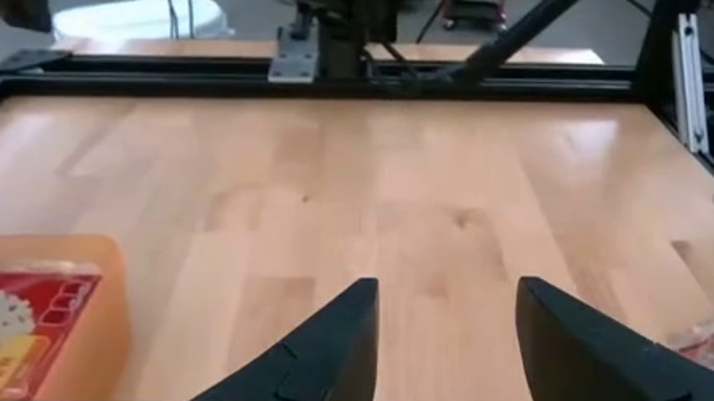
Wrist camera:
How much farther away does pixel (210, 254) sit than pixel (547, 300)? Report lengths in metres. about 0.30 metres
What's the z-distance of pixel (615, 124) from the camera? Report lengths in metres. about 0.55 metres
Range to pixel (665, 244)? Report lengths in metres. about 0.39 metres
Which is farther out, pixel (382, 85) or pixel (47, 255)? pixel (382, 85)
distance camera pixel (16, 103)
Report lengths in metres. about 0.58 metres
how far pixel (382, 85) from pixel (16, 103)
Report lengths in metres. about 0.39 metres
